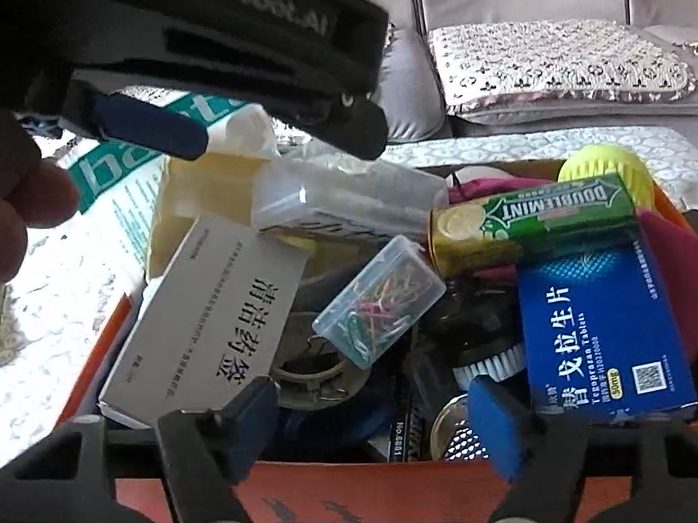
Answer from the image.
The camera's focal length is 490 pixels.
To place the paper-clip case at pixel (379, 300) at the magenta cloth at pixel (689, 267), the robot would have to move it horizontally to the right in the image.
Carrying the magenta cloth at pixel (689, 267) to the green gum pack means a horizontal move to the left in the frame.
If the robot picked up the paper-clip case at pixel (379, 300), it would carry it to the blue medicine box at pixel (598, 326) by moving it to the right in the frame.
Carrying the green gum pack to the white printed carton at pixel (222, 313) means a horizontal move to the left in the frame.
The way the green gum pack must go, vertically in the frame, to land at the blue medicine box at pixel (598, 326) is down.
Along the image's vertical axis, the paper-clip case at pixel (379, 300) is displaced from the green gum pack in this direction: down.
